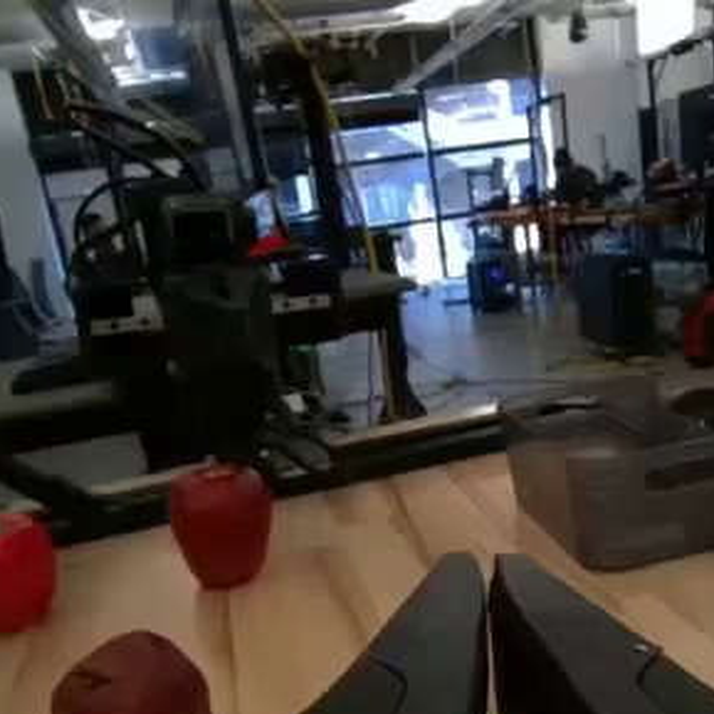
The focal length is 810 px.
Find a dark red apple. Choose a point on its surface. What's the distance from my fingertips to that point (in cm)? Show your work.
Where the fingertips would meet: at (491, 587), depth ≈ 10.9 cm
Dark red apple: at (129, 700), depth ≈ 34.1 cm
Forward = object depth − fingertip depth = 34.1 − 10.9 = 23.2 cm
Right of the fingertips ≈ -13.2 cm
Down from the fingertips ≈ 8.8 cm
Distance = √(forward² + right² + down²) = √(23.2² + (-13.2)² + 8.8²) = 28.1 cm
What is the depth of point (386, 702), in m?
0.07
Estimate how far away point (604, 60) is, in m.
5.19
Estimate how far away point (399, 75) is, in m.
5.18
